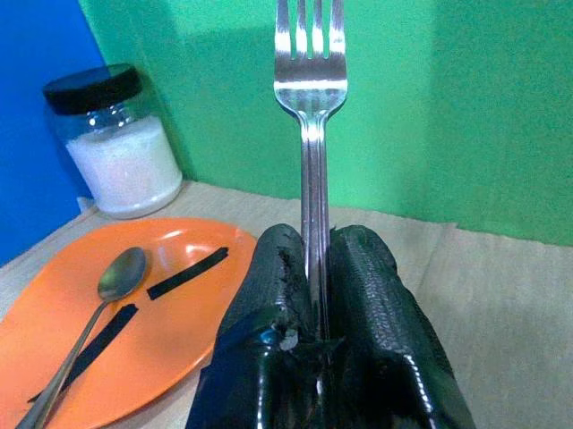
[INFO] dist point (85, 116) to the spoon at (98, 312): 20.2 centimeters
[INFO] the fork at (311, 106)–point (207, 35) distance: 28.0 centimeters
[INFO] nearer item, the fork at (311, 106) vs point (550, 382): The fork at (311, 106)
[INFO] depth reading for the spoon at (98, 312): 28.6 centimeters
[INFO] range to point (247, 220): 39.0 centimeters
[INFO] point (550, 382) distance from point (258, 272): 22.7 centimeters
